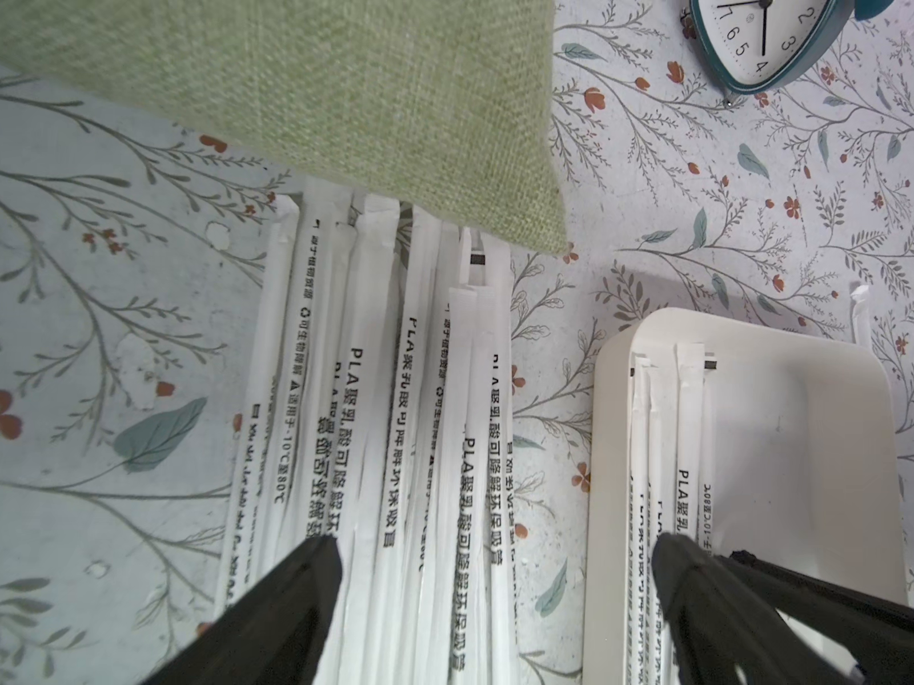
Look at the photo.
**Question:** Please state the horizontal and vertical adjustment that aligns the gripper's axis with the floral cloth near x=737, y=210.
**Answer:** 15.3 centimeters right; 4.5 centimeters up

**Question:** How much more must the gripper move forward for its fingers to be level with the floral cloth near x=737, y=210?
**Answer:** 20.1 centimeters

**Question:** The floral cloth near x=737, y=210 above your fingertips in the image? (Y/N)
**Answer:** Y

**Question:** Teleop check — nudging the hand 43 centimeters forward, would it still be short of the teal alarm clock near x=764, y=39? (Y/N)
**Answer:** N

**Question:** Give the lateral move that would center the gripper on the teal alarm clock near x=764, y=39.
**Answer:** 15.8 centimeters right

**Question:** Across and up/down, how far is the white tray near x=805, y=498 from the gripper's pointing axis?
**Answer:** 18.8 centimeters right; 10.4 centimeters down

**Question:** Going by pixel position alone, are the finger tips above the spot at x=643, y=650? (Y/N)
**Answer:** Y

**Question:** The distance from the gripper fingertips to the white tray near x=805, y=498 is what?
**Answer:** 24.1 centimeters

